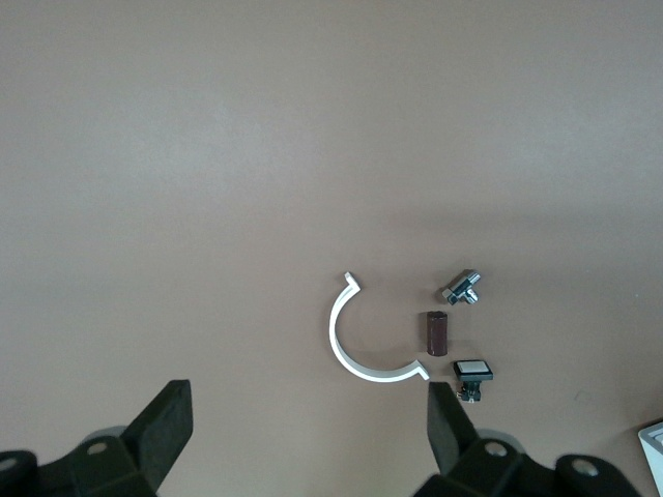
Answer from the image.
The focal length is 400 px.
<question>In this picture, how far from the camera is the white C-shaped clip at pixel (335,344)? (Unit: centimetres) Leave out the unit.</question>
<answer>59.4</answer>
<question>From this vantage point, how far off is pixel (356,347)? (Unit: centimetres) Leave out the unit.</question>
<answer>61.5</answer>
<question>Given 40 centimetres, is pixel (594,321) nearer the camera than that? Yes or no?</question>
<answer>No.</answer>
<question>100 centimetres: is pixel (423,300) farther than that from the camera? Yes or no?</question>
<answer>No.</answer>
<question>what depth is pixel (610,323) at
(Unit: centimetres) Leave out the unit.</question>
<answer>60.3</answer>
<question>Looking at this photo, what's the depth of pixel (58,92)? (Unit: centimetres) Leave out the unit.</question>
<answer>55.5</answer>
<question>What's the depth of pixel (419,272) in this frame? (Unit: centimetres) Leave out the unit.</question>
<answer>59.3</answer>
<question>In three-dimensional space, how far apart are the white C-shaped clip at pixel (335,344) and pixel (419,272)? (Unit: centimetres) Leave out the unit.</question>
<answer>16.3</answer>
